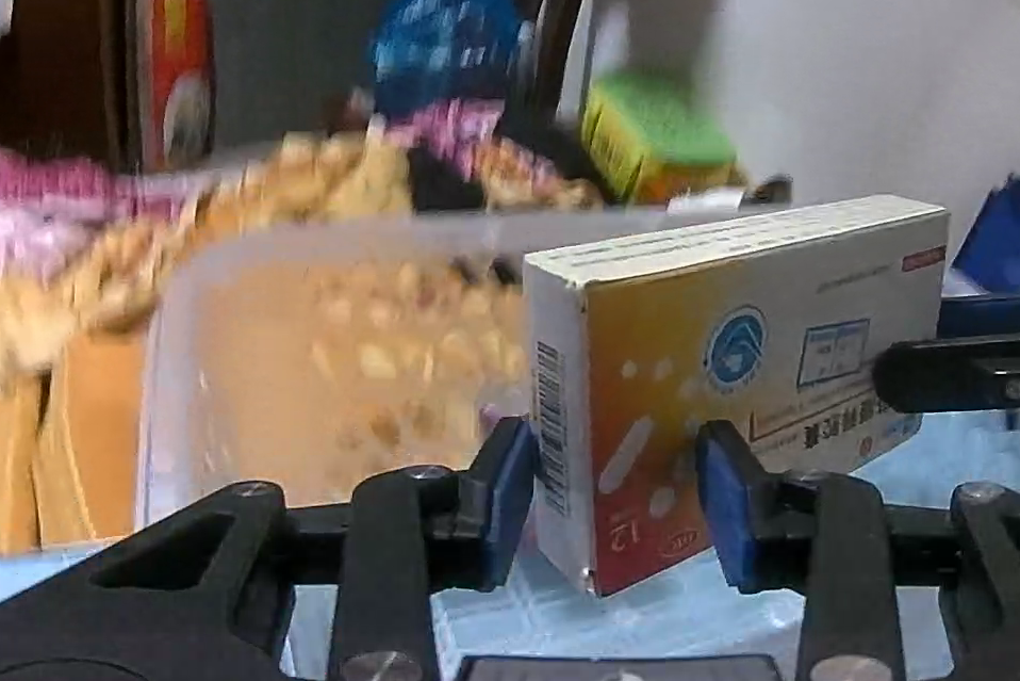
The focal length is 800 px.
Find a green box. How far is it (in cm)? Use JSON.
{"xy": [657, 129], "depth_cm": 120.0}
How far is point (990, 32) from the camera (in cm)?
81.9
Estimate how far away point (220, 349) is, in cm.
21.0
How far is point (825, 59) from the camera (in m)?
1.057
